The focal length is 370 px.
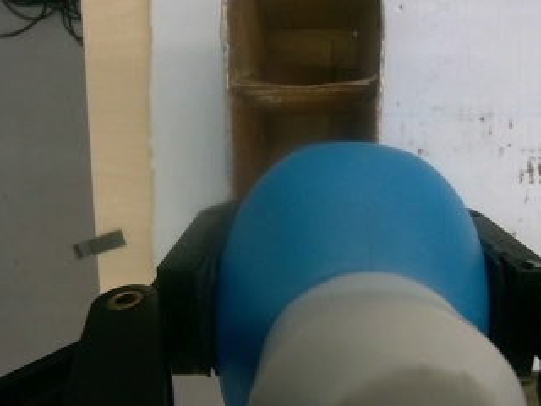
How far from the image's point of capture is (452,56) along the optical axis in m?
0.383

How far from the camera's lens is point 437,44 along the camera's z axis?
15.10 inches

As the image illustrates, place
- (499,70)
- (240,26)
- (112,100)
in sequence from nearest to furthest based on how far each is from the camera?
(240,26) < (499,70) < (112,100)

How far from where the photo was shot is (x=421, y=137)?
396 mm

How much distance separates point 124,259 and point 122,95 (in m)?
0.199

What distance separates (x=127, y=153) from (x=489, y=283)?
0.442 m

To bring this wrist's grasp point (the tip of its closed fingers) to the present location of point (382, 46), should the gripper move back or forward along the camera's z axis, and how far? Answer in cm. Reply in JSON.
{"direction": "forward", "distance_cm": 12.0}

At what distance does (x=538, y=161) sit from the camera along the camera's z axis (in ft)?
1.259

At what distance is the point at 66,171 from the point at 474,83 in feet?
3.649

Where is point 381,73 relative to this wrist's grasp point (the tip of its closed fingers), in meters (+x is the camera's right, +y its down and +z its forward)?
(0.053, -0.092, 0.122)

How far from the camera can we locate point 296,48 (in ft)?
1.300

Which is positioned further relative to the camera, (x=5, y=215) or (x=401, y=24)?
(x=5, y=215)

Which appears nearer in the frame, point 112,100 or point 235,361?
point 235,361

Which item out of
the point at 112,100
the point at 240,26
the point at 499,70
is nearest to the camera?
the point at 240,26

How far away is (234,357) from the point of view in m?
0.076

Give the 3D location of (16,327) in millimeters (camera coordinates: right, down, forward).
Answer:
(-803, 395, 1229)

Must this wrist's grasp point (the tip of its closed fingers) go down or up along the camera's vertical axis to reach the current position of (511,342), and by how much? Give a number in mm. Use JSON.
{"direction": "down", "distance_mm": 22}

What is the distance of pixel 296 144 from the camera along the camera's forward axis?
1.355ft

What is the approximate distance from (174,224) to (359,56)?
27.9cm

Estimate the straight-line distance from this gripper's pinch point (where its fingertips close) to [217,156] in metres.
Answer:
0.333

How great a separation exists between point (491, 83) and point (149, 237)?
0.434 meters

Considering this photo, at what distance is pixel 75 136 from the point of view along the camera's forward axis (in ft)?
3.661

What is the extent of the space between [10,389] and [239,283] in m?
0.042

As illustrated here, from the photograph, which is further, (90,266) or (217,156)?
(90,266)

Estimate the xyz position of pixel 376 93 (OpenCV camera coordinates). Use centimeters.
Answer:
(7.0, -7.2, 23.8)

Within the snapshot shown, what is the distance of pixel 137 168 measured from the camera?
45.5 centimetres

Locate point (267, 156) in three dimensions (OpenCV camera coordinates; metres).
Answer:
(-0.002, -0.050, 0.395)
